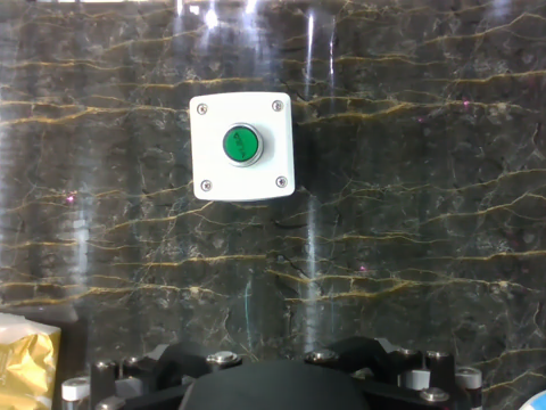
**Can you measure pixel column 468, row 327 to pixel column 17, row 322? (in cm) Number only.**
35.4

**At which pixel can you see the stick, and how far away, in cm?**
not in view

